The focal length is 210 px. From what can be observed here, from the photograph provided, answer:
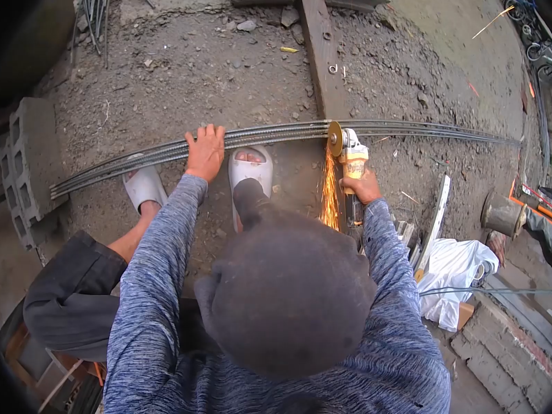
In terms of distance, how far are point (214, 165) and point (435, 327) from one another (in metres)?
1.275

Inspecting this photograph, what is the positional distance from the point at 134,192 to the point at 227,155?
0.293 meters

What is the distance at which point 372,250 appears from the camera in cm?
46.8

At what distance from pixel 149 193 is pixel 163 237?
28.7cm

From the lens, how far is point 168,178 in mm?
557

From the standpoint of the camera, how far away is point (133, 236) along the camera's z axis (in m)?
0.400

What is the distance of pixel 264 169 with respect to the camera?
22.06 inches

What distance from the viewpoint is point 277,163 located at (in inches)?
24.10

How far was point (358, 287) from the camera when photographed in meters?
0.115

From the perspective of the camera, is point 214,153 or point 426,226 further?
point 426,226

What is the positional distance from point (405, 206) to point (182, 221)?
0.839 m

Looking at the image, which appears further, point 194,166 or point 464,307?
point 464,307

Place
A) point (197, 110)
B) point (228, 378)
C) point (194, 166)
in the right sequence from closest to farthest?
point (228, 378) → point (194, 166) → point (197, 110)

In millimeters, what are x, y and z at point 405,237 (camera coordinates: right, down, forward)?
(532, 127, 749)

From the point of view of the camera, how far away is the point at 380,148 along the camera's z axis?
26.73 inches

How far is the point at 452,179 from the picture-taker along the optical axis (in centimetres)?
81.0

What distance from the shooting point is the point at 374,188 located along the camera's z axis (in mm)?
492

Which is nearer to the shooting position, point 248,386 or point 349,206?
point 248,386

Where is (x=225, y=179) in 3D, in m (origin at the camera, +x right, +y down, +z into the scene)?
(-0.146, -0.077, 0.594)

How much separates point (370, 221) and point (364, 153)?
174 mm

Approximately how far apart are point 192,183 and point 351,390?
414mm

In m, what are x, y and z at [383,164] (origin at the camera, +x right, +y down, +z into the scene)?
(0.397, -0.158, 0.702)

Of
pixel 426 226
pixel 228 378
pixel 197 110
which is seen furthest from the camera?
pixel 426 226
